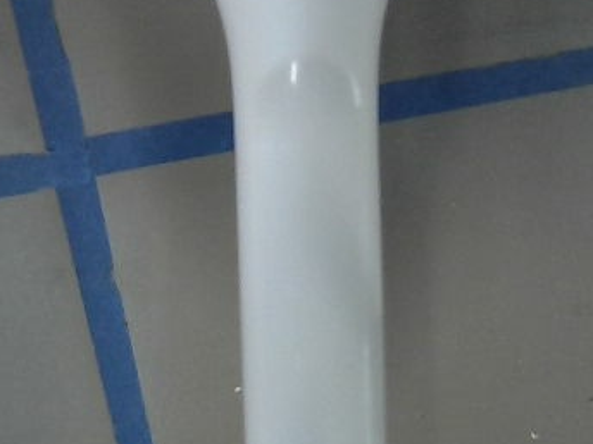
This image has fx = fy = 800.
Measured from the camera, the farther of point [252, 24] and point [543, 148] is point [543, 148].
Point [543, 148] lies at a distance from point [297, 415] of about 0.131 meters.
The estimated depth of point [495, 4] from the camera is 0.211 meters.
The 3D distance between point [252, 24] and point [212, 31] comes to 0.070 meters.
Taking depth into account, point [83, 333] and point [495, 4] are 0.137 meters apart.
Of point [297, 415] and point [426, 172], the one nearer the lens is point [297, 415].
The estimated depth of point [83, 333] from the camera is 0.211 meters.
